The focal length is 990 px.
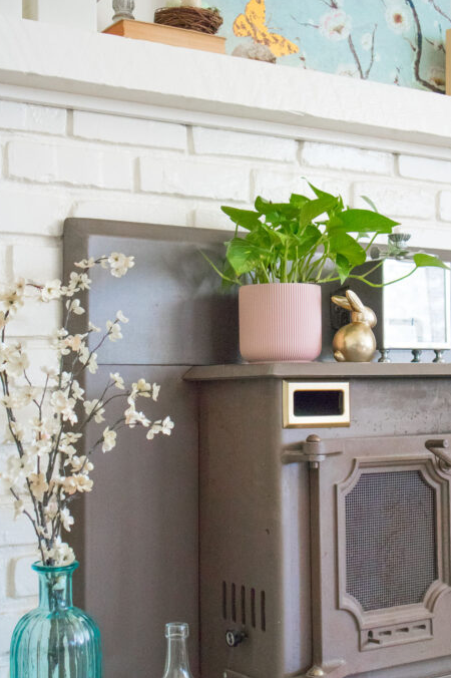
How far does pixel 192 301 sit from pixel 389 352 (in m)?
0.46

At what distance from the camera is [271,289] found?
1.93 metres

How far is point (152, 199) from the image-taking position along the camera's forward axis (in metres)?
2.09

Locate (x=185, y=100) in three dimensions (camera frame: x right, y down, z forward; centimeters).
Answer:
(-8, -49, 205)

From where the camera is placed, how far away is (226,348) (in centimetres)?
210

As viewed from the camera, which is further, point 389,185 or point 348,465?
point 389,185

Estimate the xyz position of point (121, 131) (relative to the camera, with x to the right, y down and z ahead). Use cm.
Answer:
(-21, -43, 206)

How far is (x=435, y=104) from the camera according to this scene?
7.58 ft

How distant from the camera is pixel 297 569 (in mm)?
1774

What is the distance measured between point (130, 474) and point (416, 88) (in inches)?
49.1

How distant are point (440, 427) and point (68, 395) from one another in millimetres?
741

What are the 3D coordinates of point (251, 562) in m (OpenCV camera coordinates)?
(0.05, 0.42, 1.85)

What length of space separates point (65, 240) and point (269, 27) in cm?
75

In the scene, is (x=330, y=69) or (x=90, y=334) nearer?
(x=90, y=334)

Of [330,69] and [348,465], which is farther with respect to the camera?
[330,69]

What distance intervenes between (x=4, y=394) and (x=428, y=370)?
2.65ft

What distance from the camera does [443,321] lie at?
7.21 ft

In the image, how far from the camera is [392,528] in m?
1.88

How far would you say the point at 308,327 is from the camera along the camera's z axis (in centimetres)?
194

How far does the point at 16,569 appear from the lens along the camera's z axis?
190 centimetres

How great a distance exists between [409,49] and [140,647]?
62.5 inches
